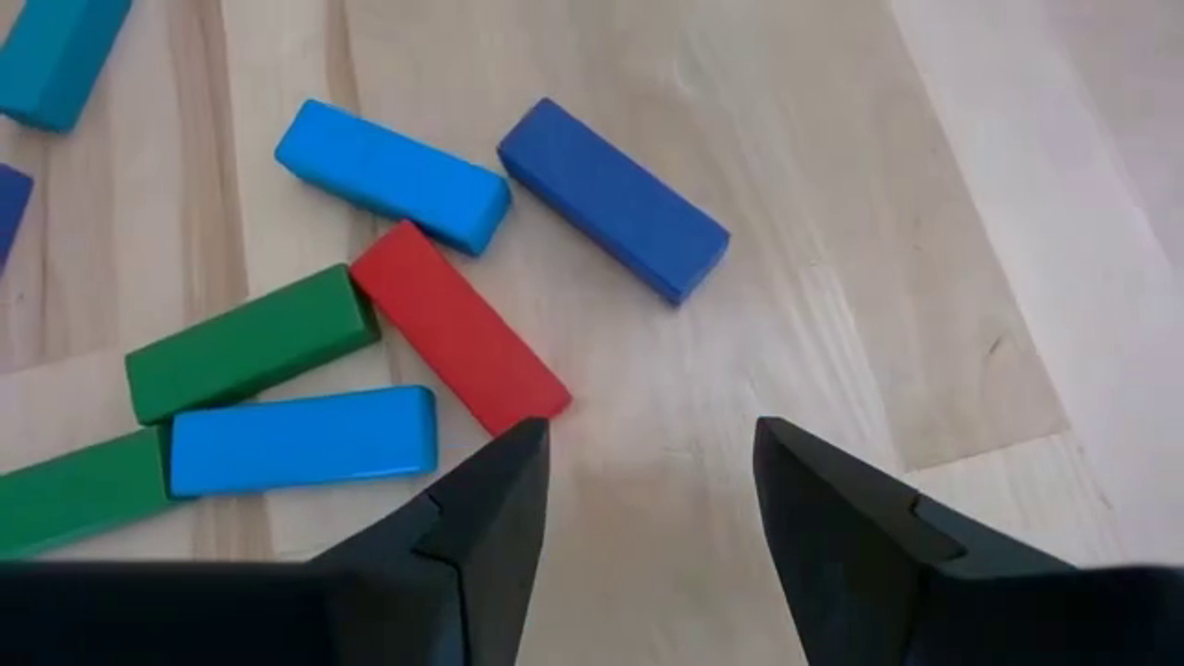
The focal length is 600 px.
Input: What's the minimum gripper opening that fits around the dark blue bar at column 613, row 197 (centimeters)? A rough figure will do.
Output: about 3 centimeters
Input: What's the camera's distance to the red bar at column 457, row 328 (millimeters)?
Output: about 175 millimeters
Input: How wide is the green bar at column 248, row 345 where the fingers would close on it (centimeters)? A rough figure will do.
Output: about 3 centimeters
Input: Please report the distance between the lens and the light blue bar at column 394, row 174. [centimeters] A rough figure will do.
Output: about 19 centimeters
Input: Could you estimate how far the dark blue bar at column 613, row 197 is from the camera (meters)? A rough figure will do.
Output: about 0.18 meters
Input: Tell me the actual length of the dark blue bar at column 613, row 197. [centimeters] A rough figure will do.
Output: about 8 centimeters
